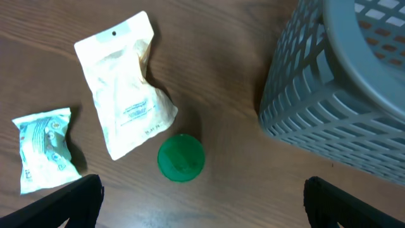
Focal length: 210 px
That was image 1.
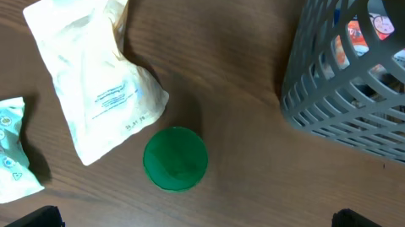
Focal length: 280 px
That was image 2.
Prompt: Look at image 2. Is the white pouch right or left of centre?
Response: Left.

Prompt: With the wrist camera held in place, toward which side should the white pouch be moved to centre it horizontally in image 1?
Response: Right.

